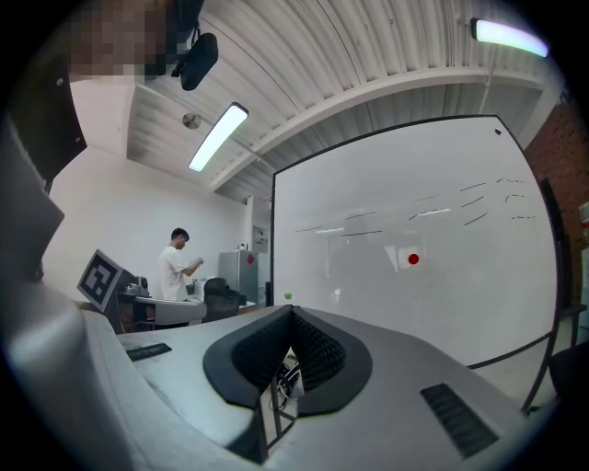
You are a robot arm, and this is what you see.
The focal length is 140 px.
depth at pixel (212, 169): 260.3 centimeters
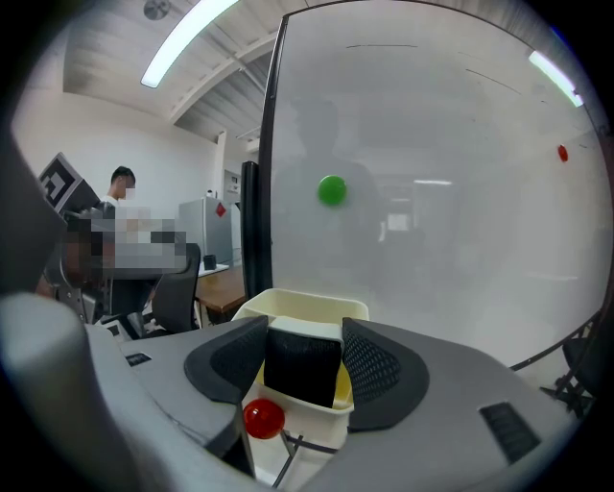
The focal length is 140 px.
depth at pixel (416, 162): 13.5 centimeters
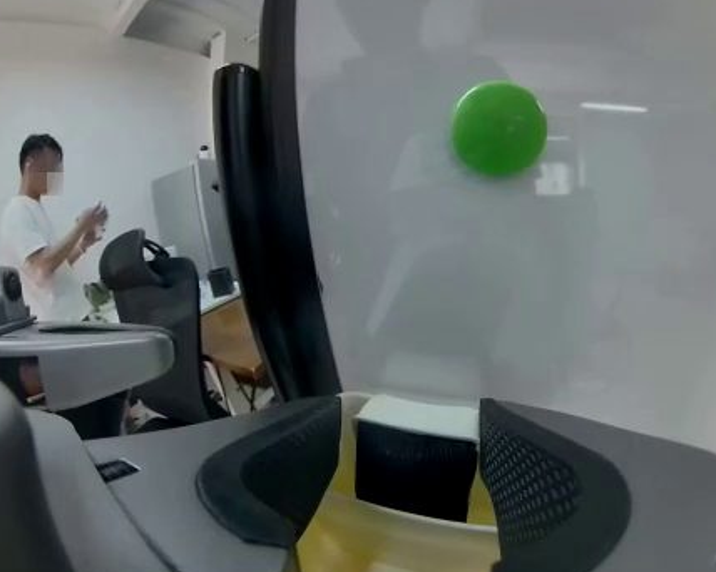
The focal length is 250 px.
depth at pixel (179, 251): 200.9 centimeters
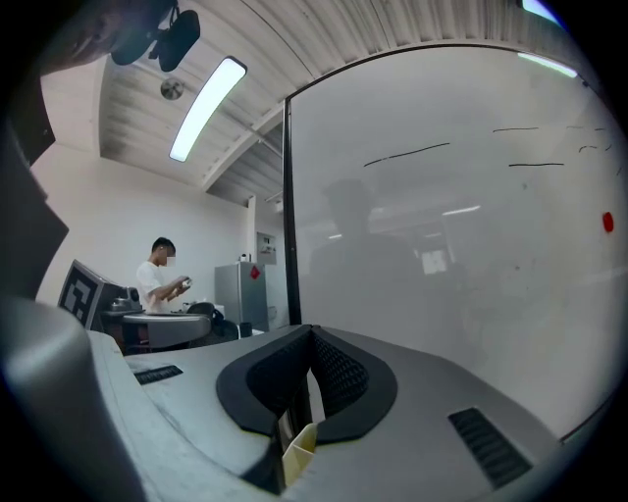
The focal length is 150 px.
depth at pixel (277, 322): 296.2 centimeters
